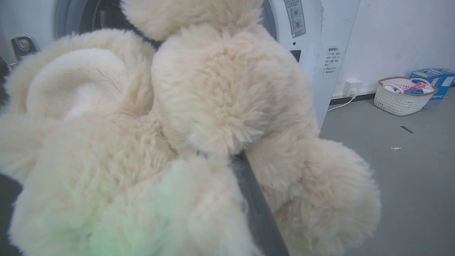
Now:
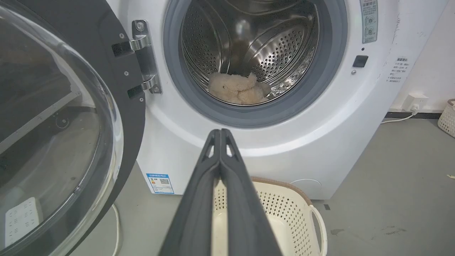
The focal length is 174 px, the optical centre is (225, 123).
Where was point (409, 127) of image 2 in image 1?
[351, 110]
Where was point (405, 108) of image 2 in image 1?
[345, 93]
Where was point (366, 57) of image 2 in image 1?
[299, 51]
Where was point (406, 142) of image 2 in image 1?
[351, 124]
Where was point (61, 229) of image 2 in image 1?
out of view
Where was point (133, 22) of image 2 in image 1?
[13, 40]
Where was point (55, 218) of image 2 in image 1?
out of view
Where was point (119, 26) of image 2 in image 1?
out of view
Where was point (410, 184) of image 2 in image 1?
[363, 163]
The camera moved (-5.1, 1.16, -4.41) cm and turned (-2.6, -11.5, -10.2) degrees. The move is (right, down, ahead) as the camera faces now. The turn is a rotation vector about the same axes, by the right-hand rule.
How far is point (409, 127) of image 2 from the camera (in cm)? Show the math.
Same point in image 1: (351, 110)
Lens distortion: too large to triangulate
Depth ≈ 91.8 cm
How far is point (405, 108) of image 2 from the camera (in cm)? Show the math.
Same point in image 1: (345, 93)
Lens distortion: too large to triangulate
Depth ≈ 94.2 cm
